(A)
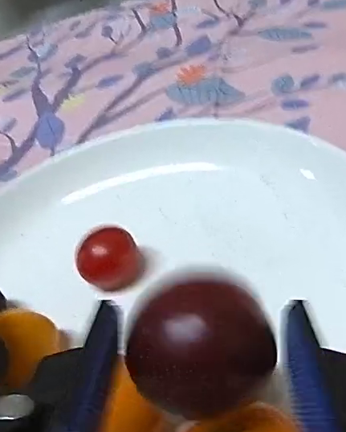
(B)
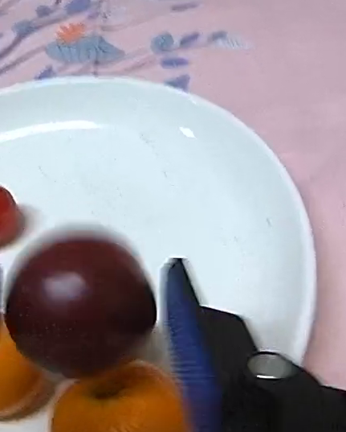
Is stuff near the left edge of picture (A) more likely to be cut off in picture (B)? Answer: yes
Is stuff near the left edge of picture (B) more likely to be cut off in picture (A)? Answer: no
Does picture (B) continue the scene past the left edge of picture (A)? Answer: no
